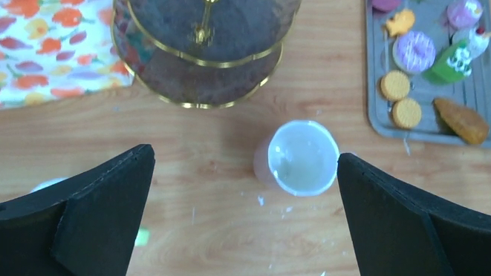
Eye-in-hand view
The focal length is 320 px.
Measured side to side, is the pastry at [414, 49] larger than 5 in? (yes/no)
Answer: no
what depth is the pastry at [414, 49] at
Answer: The depth is 0.516 m.
